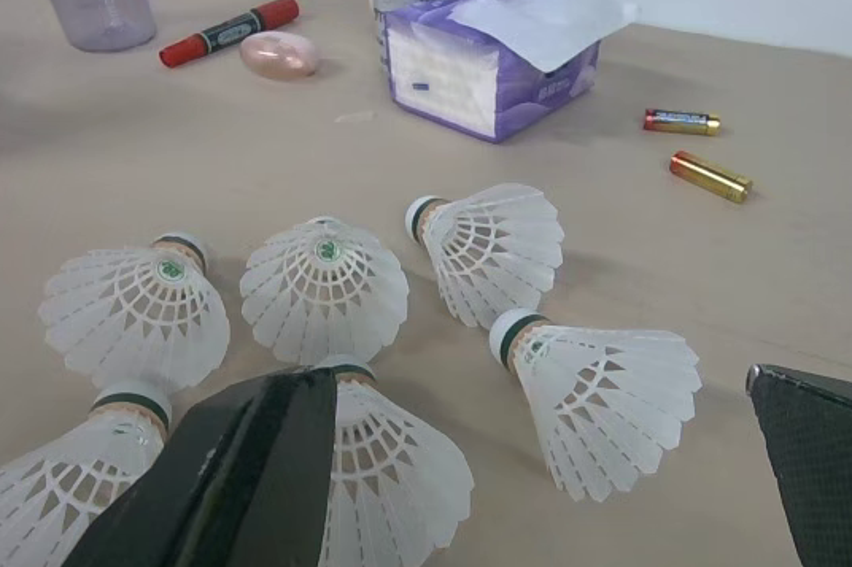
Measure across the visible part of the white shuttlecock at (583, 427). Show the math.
Actual span ≈ 5.6 cm
Edge pixels: (572, 497), (600, 331)
Apparent span = sqrt((600 - 572)^2 + (497 - 331)^2) = 168 px
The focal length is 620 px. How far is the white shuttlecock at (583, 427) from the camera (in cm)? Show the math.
Depth = focal length * actual span / apparent span = 620 * 5.6 / 168 = 20.7 cm
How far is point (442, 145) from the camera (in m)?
0.386
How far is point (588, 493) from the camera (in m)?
0.202
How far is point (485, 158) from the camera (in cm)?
37.4
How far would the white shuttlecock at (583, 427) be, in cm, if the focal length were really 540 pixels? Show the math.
Depth = focal length * actual span / apparent span = 540 * 5.6 / 168 = 18.0 cm
